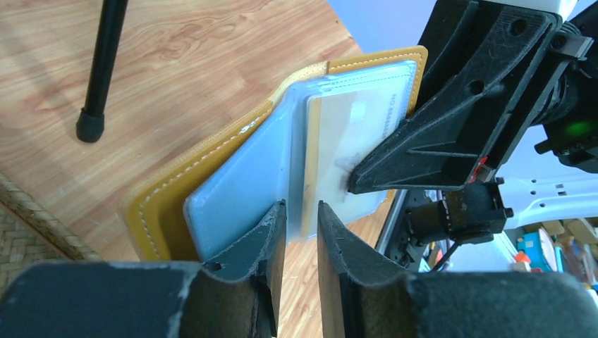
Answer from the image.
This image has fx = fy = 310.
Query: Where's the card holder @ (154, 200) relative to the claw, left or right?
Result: left
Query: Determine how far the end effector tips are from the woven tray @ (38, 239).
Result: 192 millimeters
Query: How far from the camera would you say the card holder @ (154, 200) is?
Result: 96 millimeters
